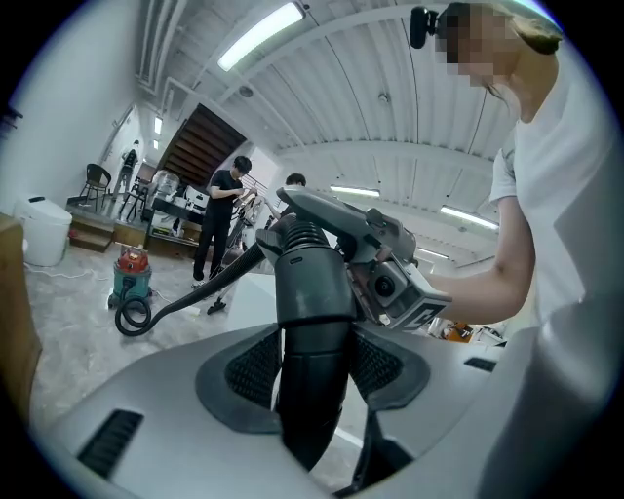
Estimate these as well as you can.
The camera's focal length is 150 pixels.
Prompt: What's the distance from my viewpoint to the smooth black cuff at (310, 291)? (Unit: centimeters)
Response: 8.7 cm

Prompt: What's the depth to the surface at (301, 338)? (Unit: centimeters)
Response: 7.9 cm

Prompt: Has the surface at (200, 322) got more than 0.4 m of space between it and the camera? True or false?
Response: true

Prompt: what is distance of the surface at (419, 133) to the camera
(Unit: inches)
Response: 52.2 in

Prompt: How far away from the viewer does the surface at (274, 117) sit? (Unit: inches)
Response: 79.1 in

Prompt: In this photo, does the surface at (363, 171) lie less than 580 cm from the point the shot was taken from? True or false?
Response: true

